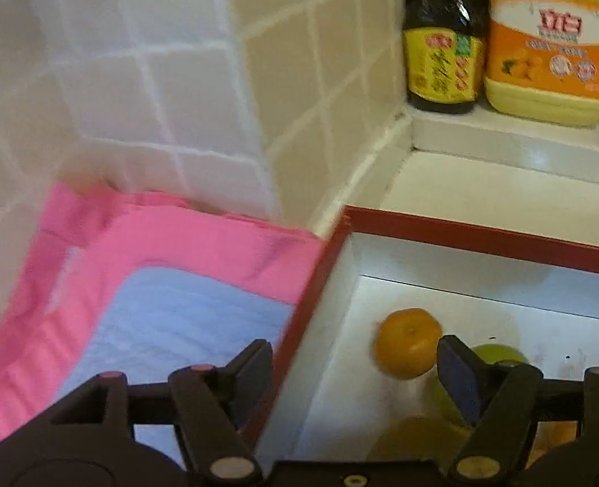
As seen in the photo, which lies farther from the camera: the spot at pixel (373, 412) or the spot at pixel (237, 336)? Use a full sentence. Depth comparison of the spot at pixel (373, 412) and the spot at pixel (237, 336): the farther is the spot at pixel (237, 336).
Tell me if the spot at pixel (471, 113) is nearer to the camera than 60 cm. yes
How far away does the spot at pixel (300, 5) sit from the point where this was shot in cm? Tell me briefly. The depth of the spot at pixel (300, 5) is 23.4 cm.
Tell me: the spot at pixel (219, 461) or the spot at pixel (440, 257), which is nearer the camera? Use a full sentence. Of the spot at pixel (219, 461) and the spot at pixel (440, 257), the lower depth value goes to the spot at pixel (219, 461).
Length of the straight line joining the spot at pixel (492, 63) and the spot at pixel (440, 257) in cm? Use a full sentence. The spot at pixel (492, 63) and the spot at pixel (440, 257) sit about 26.6 cm from each other.
Give me the range from the camera to the spot at pixel (492, 63). Measure in cm. Use a full sentence. The spot at pixel (492, 63) is at a depth of 37.6 cm.
How much distance lies between the spot at pixel (300, 5) and the spot at pixel (471, 113), point to point in cm? Use a full sentence. The spot at pixel (300, 5) and the spot at pixel (471, 113) sit about 27.2 cm from each other.
